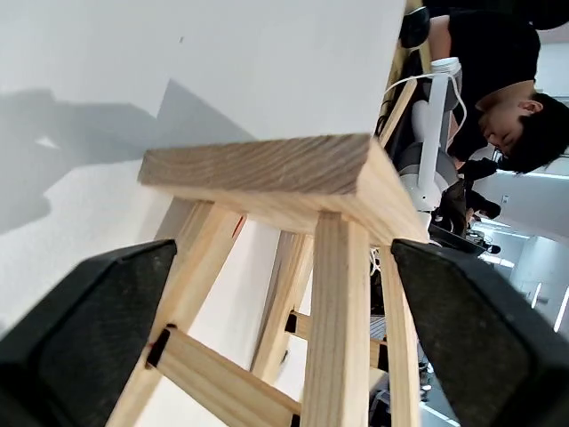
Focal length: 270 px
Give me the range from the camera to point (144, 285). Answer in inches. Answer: roughly 3.1 in
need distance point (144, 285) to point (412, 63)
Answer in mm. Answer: roughly 663 mm
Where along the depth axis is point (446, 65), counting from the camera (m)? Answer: roughly 0.522 m
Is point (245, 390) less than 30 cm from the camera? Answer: yes
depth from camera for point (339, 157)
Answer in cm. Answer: roughly 9.0 cm
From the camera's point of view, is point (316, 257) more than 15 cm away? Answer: no
